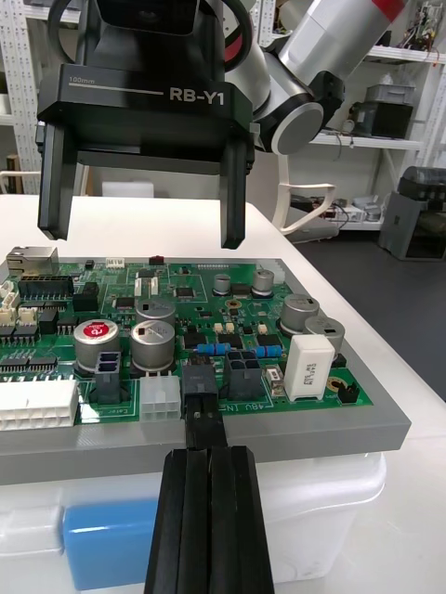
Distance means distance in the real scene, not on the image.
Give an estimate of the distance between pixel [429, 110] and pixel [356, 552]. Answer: Approximately 3.52m.
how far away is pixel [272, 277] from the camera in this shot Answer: Approximately 0.22m.
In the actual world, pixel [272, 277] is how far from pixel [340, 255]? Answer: Approximately 3.15m.
